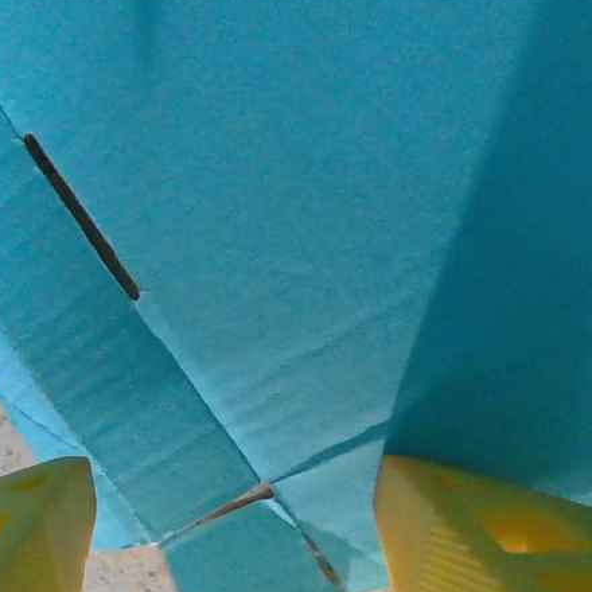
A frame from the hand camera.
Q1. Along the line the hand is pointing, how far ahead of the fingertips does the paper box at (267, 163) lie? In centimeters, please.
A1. around 2.3 cm

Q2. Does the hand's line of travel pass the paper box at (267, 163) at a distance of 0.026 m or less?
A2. no

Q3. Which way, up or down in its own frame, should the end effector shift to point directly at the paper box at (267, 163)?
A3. up

